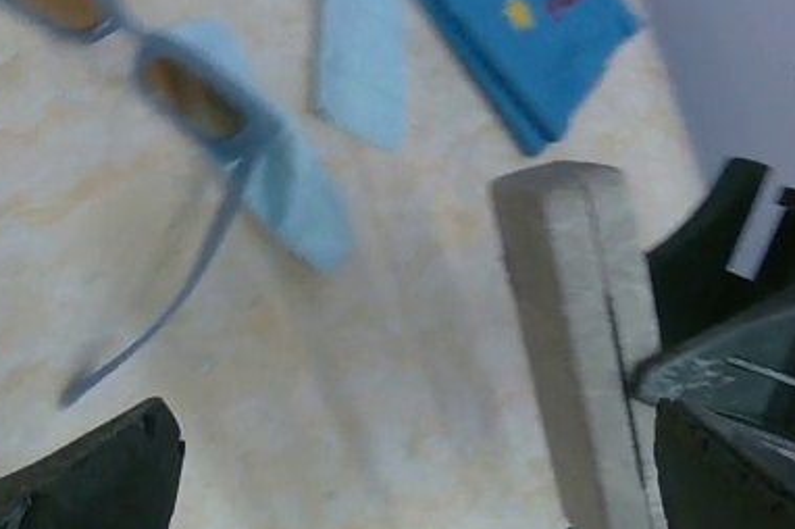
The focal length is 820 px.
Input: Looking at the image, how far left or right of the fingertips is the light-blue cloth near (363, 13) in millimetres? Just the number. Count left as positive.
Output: +35
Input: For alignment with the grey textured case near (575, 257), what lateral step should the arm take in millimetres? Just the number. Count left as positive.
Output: -53
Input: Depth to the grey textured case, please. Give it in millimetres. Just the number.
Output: 274
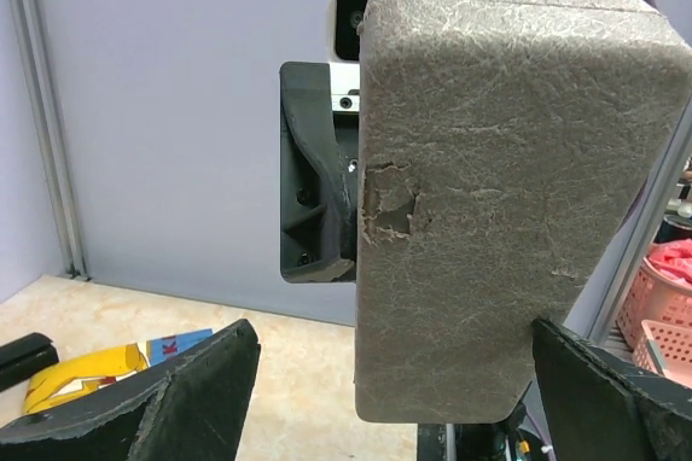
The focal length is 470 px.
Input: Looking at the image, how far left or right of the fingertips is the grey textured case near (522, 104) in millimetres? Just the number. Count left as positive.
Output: -24
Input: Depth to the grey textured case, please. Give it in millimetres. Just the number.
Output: 90
